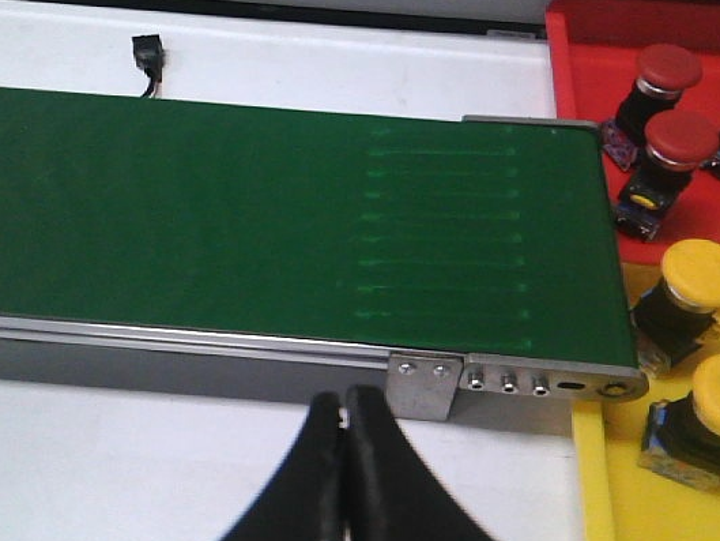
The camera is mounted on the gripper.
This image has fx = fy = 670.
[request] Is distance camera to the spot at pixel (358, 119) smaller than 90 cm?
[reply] yes
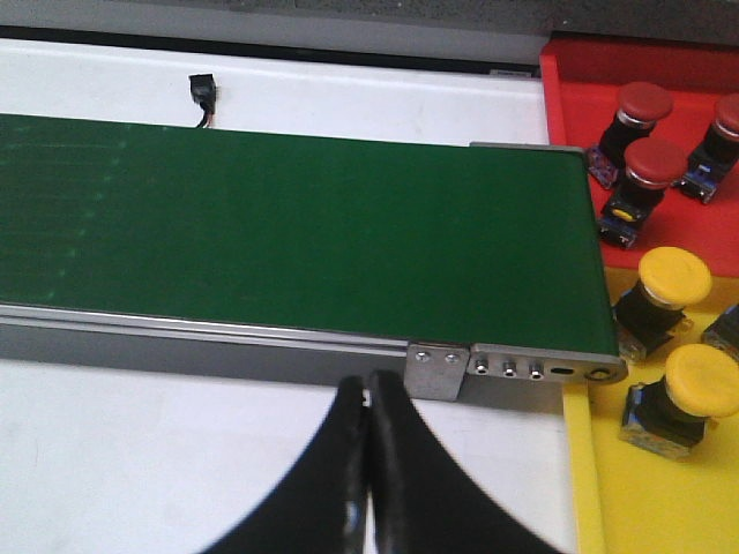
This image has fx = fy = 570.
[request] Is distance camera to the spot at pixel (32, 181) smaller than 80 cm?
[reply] yes
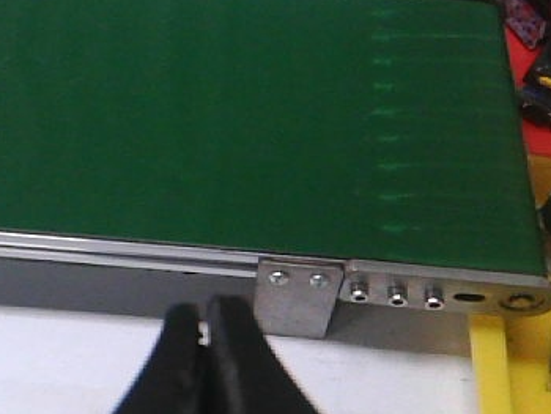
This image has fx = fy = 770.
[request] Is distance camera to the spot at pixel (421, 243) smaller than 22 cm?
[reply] no
